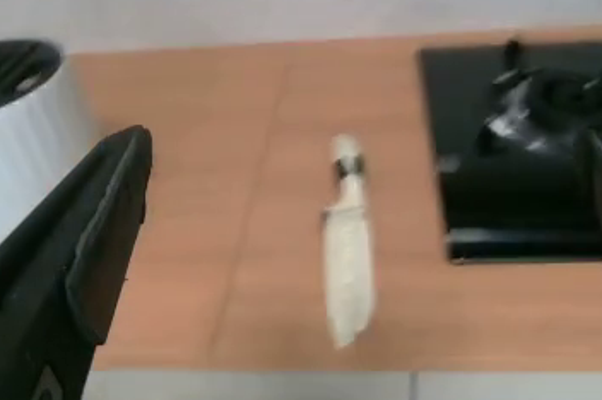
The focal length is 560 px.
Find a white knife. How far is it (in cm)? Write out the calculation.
Position in the image: (348, 238)
Edge pixels: (323, 242), (369, 240)
Size in the image = sqrt((369 - 323)^2 + (242 - 240)^2) = 46 px
Actual size ≈ 4.1 cm
Distance from the camera = focal length * actual size / size in the image = 560 * 4.1 / 46 = 49.9 cm
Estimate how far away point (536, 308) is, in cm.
43.0
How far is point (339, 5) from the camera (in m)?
0.871
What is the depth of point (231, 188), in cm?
56.7
